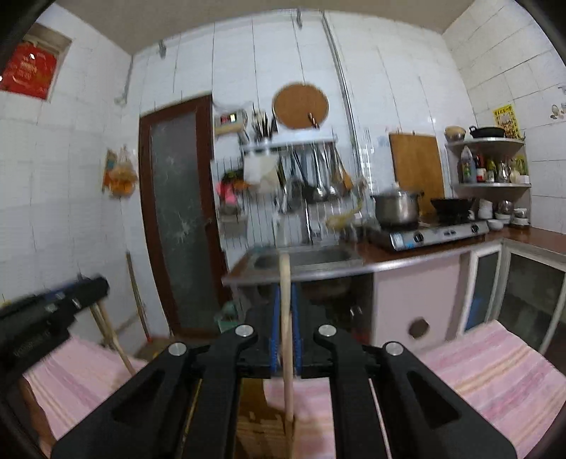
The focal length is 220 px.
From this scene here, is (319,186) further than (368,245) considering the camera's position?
Yes

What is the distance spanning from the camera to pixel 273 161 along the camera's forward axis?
1213mm

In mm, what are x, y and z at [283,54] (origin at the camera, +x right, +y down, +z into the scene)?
(-2, -1312, 1212)

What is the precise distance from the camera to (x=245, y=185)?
1.261 meters

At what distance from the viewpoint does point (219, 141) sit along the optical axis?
1319 mm

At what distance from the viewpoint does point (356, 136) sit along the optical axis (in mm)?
1277

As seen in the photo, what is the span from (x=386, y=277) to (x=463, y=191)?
1.184 meters

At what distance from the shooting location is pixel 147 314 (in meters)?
1.536

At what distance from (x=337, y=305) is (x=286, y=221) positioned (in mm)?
582

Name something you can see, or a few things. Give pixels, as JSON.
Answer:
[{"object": "pink striped cloth", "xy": [495, 364]}, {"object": "wooden holder", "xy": [264, 429]}, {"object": "utensil", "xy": [287, 339]}]

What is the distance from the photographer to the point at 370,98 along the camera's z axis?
124.5 centimetres

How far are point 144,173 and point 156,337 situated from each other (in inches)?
55.18

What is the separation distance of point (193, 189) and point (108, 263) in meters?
0.876

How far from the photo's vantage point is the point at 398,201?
94.1cm

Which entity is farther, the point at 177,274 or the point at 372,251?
the point at 177,274

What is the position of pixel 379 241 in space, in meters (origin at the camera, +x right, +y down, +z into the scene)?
(0.479, 0.047, 1.022)

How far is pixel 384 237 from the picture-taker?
94.8 cm

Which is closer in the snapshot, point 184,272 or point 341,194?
point 341,194
